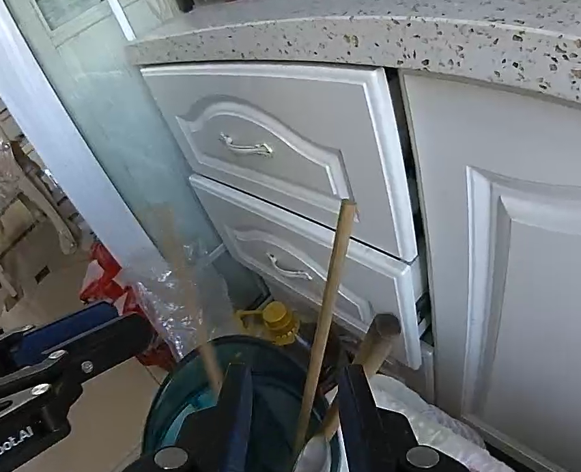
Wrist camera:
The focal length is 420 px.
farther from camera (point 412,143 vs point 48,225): Point 48,225
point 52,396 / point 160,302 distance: 54.0 cm
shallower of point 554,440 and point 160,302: Point 554,440
